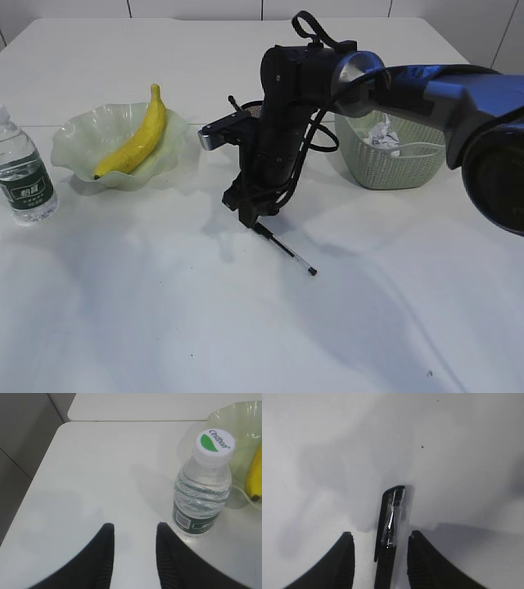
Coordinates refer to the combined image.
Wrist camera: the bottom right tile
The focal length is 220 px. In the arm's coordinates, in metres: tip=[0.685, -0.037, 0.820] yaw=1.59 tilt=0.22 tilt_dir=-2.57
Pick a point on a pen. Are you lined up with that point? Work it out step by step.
Pen: at (389, 540)
Going straight down, the gripper lands at: (382, 526)
Gap right in the picture: about 0.005 m
Gap up in the picture: about -0.009 m
Picture right, in the arm's axes = (cos(yaw), sin(yaw)) = (cos(1.59), sin(1.59)) = (-0.019, 1.000)
Picture up, in the arm's axes = (-sin(yaw), cos(yaw)) = (-1.000, -0.019)
Move = gap right * picture right + gap up * picture up = 0.005 * (-0.019, 1.000) + (-0.009) * (-1.000, -0.019) = (0.009, 0.005) m
New position = tip + move = (0.685, -0.037) + (0.009, 0.005) = (0.694, -0.032) m
Distance to move = sqrt(0.009^2 + 0.005^2) = 0.010 m
Lined up (within 0.02 m)? 0.010 < 0.02, so yes
